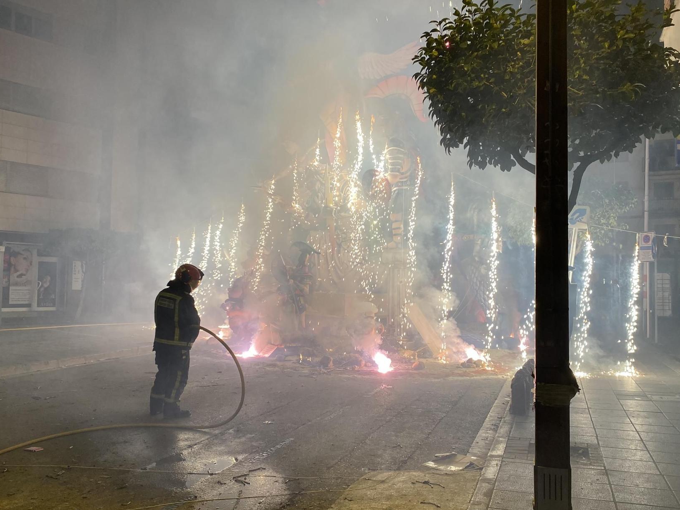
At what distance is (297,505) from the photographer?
4.31 meters

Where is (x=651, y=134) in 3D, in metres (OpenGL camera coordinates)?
(2.56, 0.99, -4.60)

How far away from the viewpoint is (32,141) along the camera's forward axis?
24.5m

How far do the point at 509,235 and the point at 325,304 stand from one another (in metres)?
11.1

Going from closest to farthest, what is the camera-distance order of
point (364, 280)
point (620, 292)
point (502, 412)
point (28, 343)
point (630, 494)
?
point (630, 494), point (502, 412), point (28, 343), point (364, 280), point (620, 292)

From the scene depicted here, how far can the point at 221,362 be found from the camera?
40.9 feet

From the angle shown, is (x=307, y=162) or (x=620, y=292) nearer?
(x=307, y=162)

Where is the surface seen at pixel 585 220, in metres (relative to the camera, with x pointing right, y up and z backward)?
(7.41, 1.04, -16.84)

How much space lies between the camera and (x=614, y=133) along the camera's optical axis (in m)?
4.66

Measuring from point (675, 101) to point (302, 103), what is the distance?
69.5 feet

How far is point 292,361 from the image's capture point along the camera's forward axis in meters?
12.8

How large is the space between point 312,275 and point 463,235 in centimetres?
1030

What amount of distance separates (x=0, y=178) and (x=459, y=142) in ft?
79.8

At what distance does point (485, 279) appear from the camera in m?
21.2

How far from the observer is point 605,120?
4545 mm

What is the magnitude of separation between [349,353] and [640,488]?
8.88 meters

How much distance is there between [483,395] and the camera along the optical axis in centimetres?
937

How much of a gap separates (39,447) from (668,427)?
7026 millimetres

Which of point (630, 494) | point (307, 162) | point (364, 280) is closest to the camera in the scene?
point (630, 494)

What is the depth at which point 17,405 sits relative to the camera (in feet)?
25.0

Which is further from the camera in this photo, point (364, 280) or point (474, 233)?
point (474, 233)

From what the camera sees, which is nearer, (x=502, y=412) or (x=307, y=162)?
(x=502, y=412)

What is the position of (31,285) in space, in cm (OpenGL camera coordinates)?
(-1281, -126, -2291)
